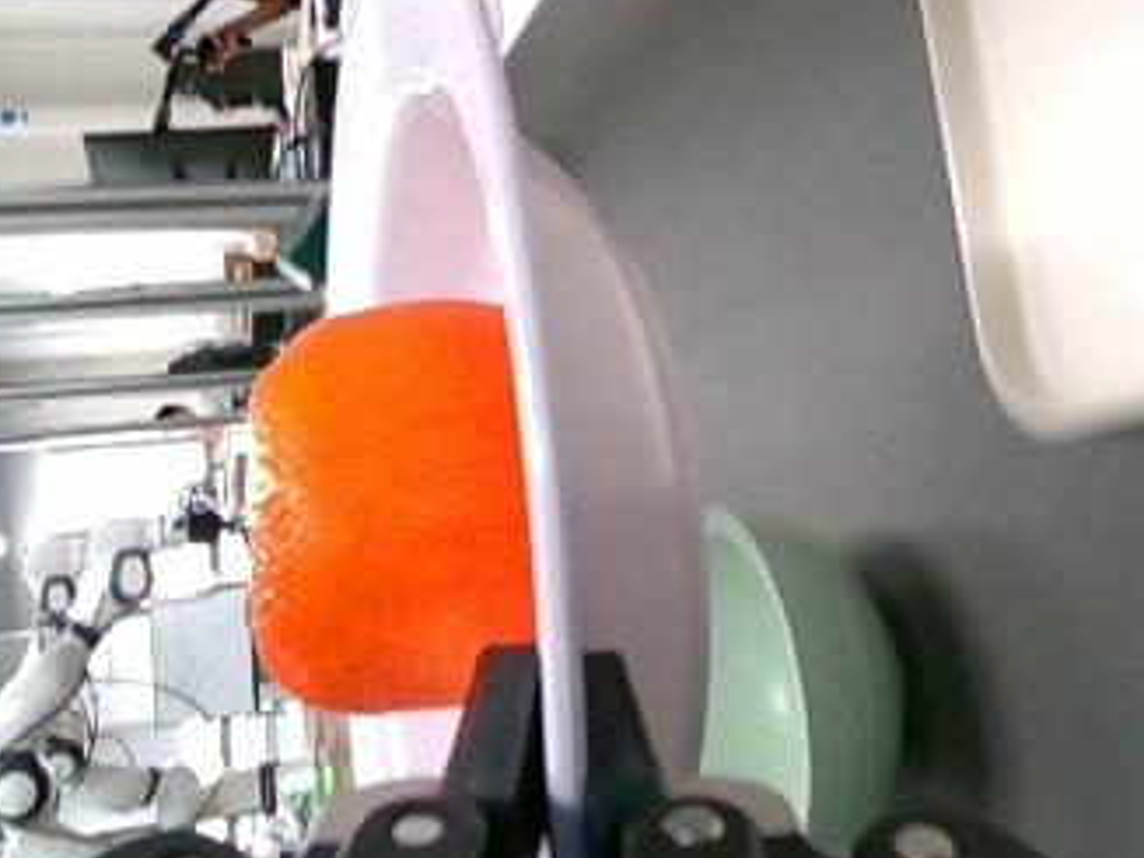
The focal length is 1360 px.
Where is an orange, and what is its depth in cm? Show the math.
Pixel: (386, 516)
Edge pixels: (370, 309), (399, 710)
Size in the image = √((399 − 370)² + (710 − 309)²) = 402 px
True size ≈ 6.2 cm
Depth = focal length × true size ÷ size in the image = 1360 × 6.2 ÷ 402 = 21.0 cm
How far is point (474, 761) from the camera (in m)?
0.13
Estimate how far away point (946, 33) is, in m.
0.44
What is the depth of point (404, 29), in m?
0.22
